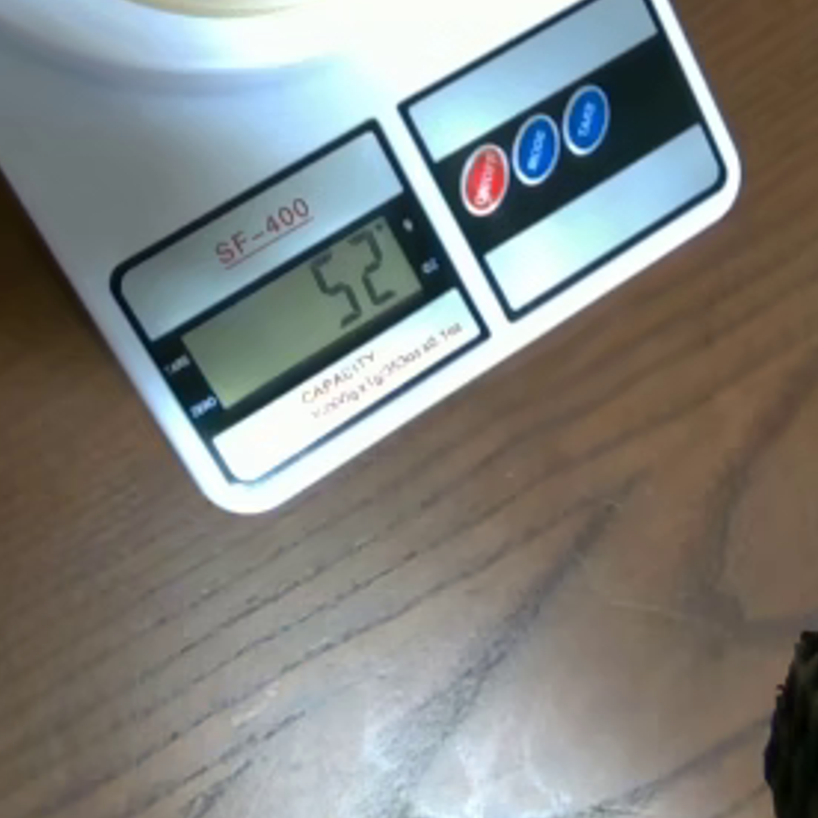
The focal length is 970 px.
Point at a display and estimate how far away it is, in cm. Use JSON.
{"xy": [348, 286], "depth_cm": 21.2}
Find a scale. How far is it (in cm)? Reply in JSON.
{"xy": [342, 185], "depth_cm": 21.0}
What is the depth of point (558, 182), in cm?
22.3
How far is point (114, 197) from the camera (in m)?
0.198
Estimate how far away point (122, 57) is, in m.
0.193
